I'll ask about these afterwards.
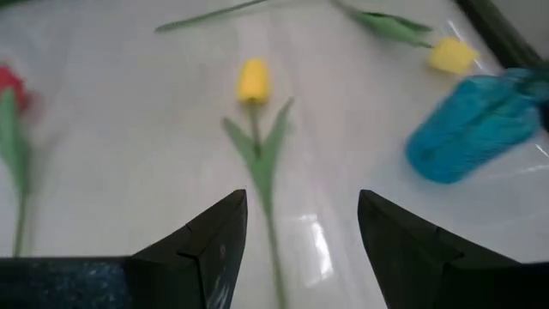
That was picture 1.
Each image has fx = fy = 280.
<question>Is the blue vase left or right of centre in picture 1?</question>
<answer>right</answer>
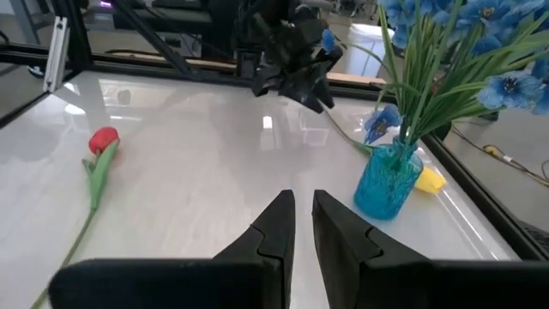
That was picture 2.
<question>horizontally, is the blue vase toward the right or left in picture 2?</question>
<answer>right</answer>
